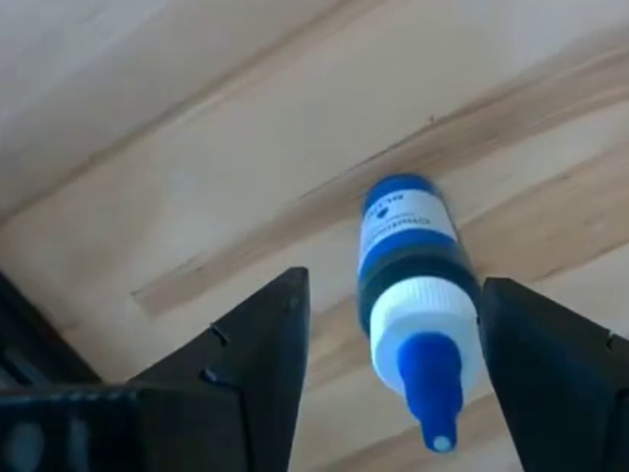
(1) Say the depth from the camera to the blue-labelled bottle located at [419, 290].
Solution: About 0.121 metres.
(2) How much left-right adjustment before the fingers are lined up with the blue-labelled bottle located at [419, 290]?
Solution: Right by 0.006 metres.
